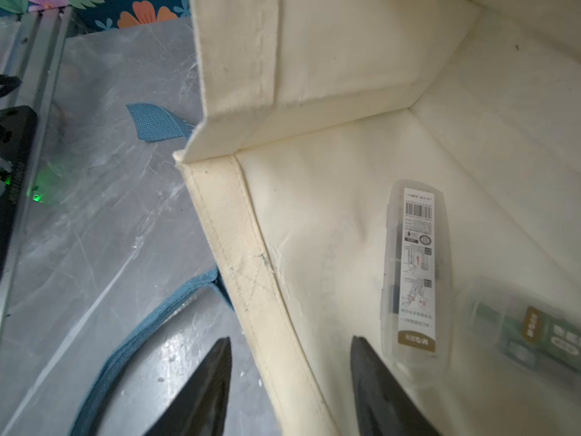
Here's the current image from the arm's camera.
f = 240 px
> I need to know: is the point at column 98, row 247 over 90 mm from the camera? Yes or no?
Yes.
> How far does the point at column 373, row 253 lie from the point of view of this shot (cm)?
Roughly 17.4 cm from the viewpoint.
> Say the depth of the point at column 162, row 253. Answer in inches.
Its depth is about 8.0 in.
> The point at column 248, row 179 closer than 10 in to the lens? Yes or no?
Yes.
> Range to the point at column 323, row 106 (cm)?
Roughly 13.2 cm.
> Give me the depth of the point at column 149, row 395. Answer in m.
Estimated at 0.163 m.
